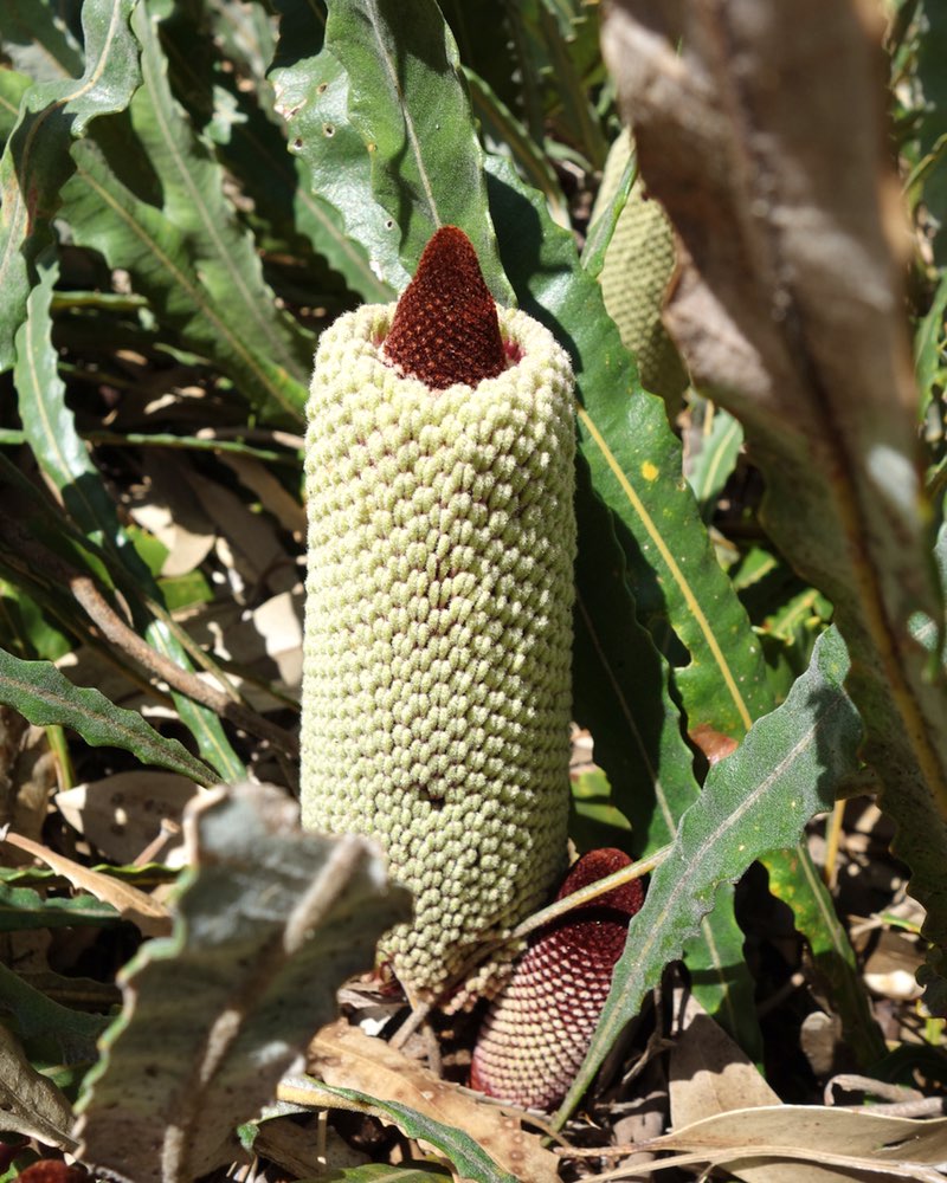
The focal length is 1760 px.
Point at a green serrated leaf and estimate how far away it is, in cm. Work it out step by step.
Position in the image: (644, 748)
Edges: (582, 469), (753, 1055)
Size in pixels = sqrt((753 - 582)^2 + (1055 - 469)^2) = 610 px
Actual size: about 14.0 cm
Depth = focal length * actual size / size in pixels = 1760 * 14.0 / 610 = 40.4 cm
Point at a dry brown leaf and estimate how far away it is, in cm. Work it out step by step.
Position in the image: (126, 810)
Edges: (69, 822), (199, 790)
Size in pixels = sqrt((199 - 69)^2 + (822 - 790)^2) = 134 px
Actual size: about 3.5 cm
Depth = focal length * actual size / size in pixels = 1760 * 3.5 / 134 = 46.0 cm
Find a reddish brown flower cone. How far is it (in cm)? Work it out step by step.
Position in the image: (558, 994)
Edges: (506, 1100), (624, 854)
Size in pixels = sqrt((624 - 506)^2 + (1100 - 854)^2) = 273 px
Actual size: about 5.9 cm
Depth = focal length * actual size / size in pixels = 1760 * 5.9 / 273 = 38.0 cm
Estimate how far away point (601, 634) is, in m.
0.406
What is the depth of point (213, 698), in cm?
45.4
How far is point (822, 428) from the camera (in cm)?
25.8
